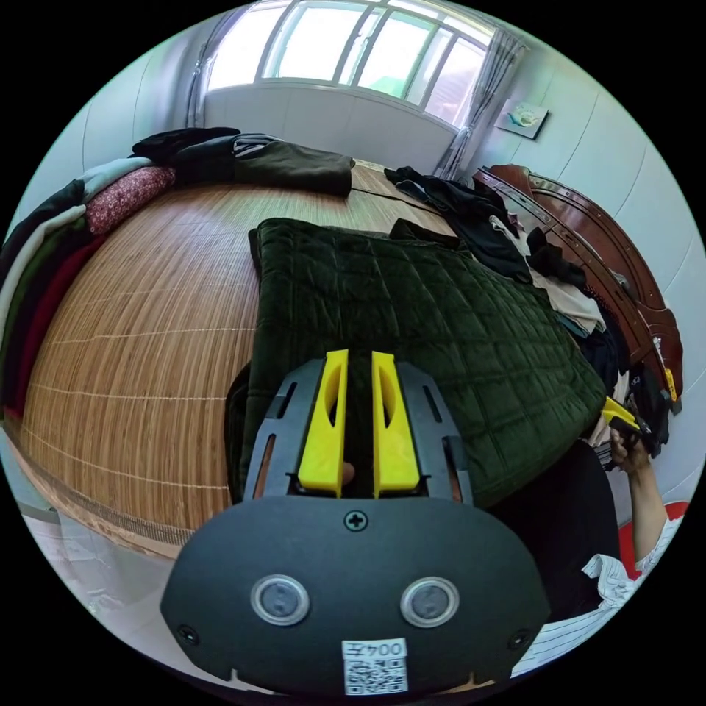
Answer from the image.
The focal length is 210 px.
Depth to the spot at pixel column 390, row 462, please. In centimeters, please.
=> 6.7 cm
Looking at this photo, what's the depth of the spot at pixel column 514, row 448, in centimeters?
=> 17.1 cm
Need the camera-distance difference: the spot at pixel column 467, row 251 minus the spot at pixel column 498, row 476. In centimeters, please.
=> 28.1 cm
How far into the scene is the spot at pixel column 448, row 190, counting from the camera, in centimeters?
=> 64.9 cm
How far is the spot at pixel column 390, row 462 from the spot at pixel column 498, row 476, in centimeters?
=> 17.2 cm
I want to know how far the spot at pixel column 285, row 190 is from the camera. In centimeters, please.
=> 45.5 cm
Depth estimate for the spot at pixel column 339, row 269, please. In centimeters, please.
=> 24.0 cm
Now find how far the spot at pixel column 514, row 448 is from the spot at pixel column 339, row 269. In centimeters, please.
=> 28.9 cm
